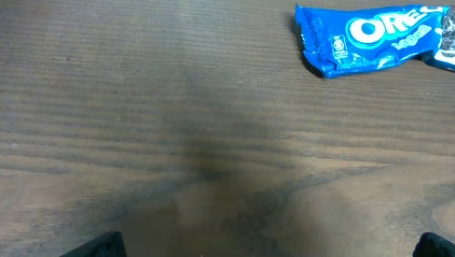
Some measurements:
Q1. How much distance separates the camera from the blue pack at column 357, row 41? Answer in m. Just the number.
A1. 0.216

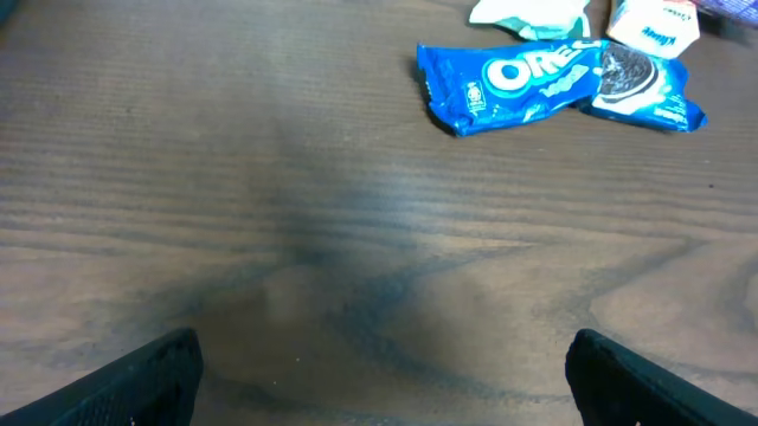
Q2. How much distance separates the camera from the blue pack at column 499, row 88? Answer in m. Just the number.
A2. 0.216

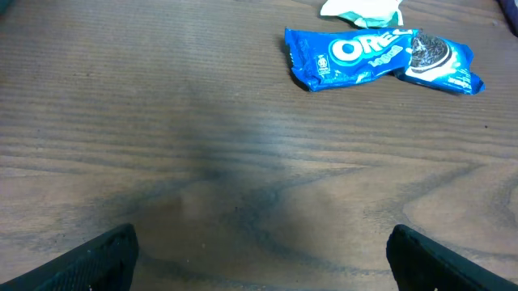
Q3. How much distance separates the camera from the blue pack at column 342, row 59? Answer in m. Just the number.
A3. 0.217

